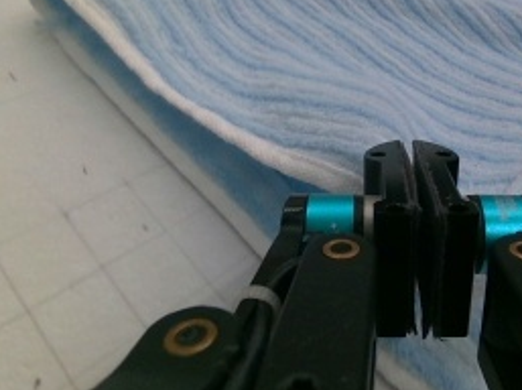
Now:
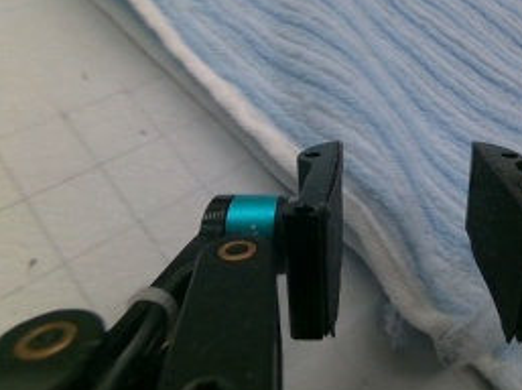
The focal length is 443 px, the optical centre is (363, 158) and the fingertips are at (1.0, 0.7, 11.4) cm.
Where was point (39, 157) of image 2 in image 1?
[41, 262]
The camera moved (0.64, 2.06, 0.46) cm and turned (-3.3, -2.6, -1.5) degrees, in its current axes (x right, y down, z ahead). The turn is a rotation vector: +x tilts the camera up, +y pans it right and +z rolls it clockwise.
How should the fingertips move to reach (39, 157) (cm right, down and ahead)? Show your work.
Match in image 1: (41, 262)
Lens distortion: small
Corrected for the turn = (41, 262) rotated by (3.3, 2.6, 1.5) degrees = (72, 225)
Shift in y = 225 − 157 = 68 px
Pixels from centre = 225 − 158 = 67 px
Depth = (focal length × move down − pixels from centre × move ahead) ÷ shift = (443 × 2.06 − 67 × 0.46) ÷ 68 = (912.58 − 30.82) ÷ 68 = 881.76 ÷ 68 = 13.0 cm
Right of the camera = (x − centre x) × depth ÷ focal length = (39 − 363) × 13.0 ÷ 443 = -9.5 cm
Down from the camera = (y − centre y) × depth ÷ focal length = (157 − 158) × 13.0 ÷ 443 = 0.0 cm
Offset = (right, down, depth) − fingertips = (-9.5, 0.0, 13.0) − (1.0, 0.7, 11.4) = (-10.5, -0.7, 1.6) cm
Between the fingers? no
